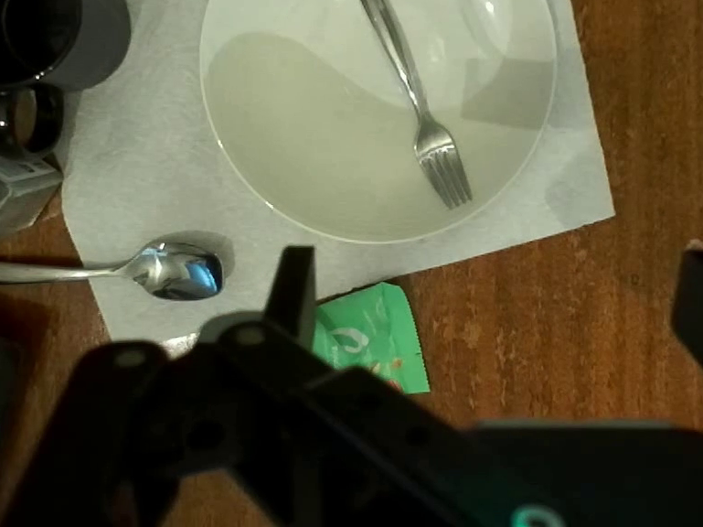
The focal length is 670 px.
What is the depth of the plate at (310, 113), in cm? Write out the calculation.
Actual size ~ 22.1 cm
Opposite edges: (200, 60), (555, 60)
Size in pixels = 555 - 200 = 355 px
Depth = focal length * actual size / size in pixels = 670 * 22.1 / 355 = 41.7 cm
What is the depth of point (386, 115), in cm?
43.7
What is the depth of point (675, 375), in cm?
48.5
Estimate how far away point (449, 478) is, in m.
0.07
